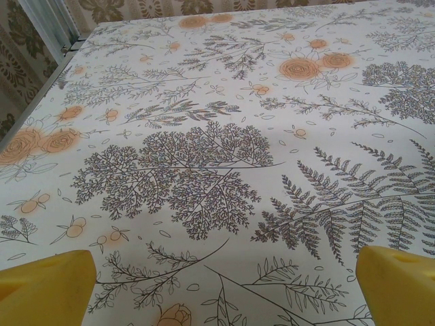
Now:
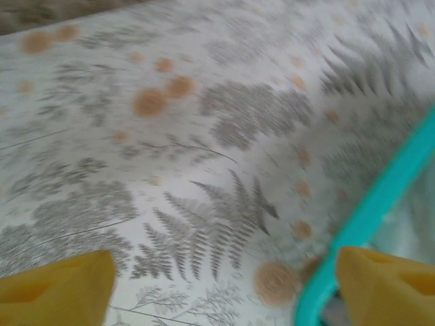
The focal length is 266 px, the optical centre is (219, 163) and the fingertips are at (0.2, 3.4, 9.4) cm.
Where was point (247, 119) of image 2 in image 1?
[432, 95]
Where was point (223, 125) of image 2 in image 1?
[398, 97]
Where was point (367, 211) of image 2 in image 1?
out of view
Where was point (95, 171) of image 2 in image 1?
[227, 113]
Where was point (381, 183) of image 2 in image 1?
out of view
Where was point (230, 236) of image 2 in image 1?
[423, 220]
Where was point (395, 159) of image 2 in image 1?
out of view
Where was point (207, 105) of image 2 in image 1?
[374, 78]
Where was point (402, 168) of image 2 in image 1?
out of view
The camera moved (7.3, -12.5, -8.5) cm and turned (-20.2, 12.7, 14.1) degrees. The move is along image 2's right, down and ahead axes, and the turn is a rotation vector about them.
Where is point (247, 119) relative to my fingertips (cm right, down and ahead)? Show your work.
Match in image 1: (432, 95)
Lens distortion: small
Without the rotation = (432, 95) rotated by (20.2, -12.7, -14.1) degrees = (344, -49)
Parallax in y = -49 - 119 = -168 px
Pixels from centre = -49 - 163 = -212 px
Depth = (focal length × move down - pixels from centre × move ahead) / parallax = (266 × (-12.5) - (-212) × (-8.5)) / (-168) = (-3325 - 1802) / (-168) = -5127 / (-168) = 30.5 cm
Right of the camera = (x - centre x) × depth / focal length = (247 - 219) × 30.5 / 266 = 3.2 cm
Down from the camera = (y - centre y) × depth / focal length = (119 - 163) × 30.5 / 266 = -5.0 cm
From the fingertips = (right, down, depth) - fingertips = (3.2, -5.0, 30.5) - (0.2, 3.4, 9.4) = (3.0, -8.4, 21.1) cm
Between the fingers? no
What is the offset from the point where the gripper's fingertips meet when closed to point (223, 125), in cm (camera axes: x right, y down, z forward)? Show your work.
Match in image 1: (398, 97)
Lens distortion: small
Without the rotation = (398, 97) rotated by (20.2, -12.7, -14.1) degrees = (313, -42)
Parallax in y = -42 - 125 = -167 px
Pixels from centre = -42 - 163 = -205 px
Depth = (focal length × move down - pixels from centre × move ahead) / parallax = (266 × (-12.5) - (-205) × (-8.5)) / (-167) = (-3325 - 1742.5) / (-167) = -5067.5 / (-167) = 30.3 cm
Right of the camera = (x - centre x) × depth / focal length = (223 - 219) × 30.3 / 266 = 0.5 cm
Down from the camera = (y - centre y) × depth / focal length = (125 - 163) × 30.3 / 266 = -4.3 cm
From the fingertips = (right, down, depth) - fingertips = (0.5, -4.3, 30.3) - (0.2, 3.4, 9.4) = (0.3, -7.7, 20.9) cm
Between the fingers? no
